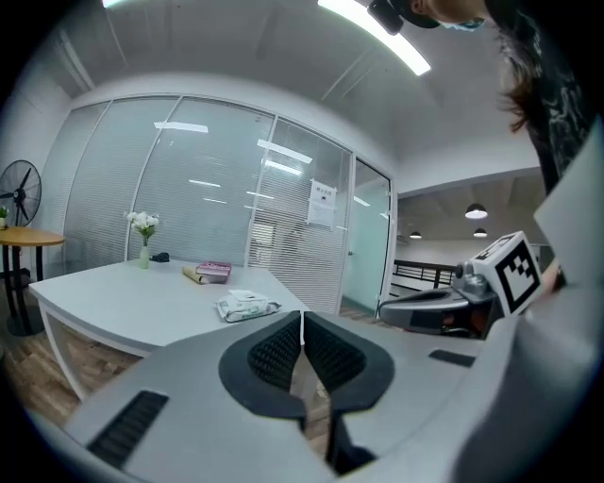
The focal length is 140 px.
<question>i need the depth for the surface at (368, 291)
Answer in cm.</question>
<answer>221.0</answer>
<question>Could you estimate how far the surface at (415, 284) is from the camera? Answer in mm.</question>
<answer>2185</answer>
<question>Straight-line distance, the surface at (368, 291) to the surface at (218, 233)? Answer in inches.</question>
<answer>91.7</answer>
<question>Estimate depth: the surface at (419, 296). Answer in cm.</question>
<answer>16.1</answer>
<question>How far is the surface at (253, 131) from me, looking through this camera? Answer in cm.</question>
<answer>120.7</answer>
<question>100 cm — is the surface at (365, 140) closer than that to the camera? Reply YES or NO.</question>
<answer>NO</answer>
